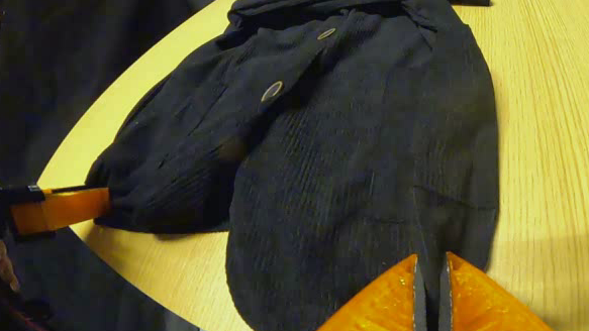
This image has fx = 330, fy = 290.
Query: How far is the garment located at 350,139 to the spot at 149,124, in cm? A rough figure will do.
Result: ~21 cm
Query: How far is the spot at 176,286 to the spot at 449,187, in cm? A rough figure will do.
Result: ~19 cm
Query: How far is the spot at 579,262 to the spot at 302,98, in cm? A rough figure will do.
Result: ~22 cm
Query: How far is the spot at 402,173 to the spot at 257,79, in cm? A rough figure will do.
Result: ~17 cm
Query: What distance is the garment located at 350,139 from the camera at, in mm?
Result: The garment located at 350,139 sits about 211 mm away.
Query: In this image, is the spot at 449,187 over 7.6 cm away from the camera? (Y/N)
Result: Y.
